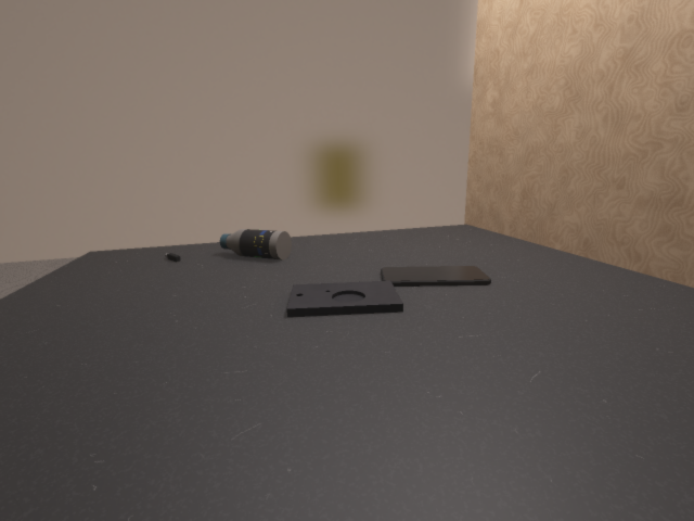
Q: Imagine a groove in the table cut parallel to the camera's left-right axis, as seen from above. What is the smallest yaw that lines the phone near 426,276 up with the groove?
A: 2°
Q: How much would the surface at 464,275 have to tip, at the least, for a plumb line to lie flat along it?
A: 89°
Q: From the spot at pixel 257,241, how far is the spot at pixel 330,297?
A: 10 inches
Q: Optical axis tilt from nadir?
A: 75°
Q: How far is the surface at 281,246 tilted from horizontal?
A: 90°
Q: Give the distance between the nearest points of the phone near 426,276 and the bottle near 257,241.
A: 8 inches
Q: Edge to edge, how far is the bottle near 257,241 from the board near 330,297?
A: 6 inches
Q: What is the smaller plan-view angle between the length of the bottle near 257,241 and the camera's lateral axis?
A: 22°
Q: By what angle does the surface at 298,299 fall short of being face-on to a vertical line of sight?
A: 1°
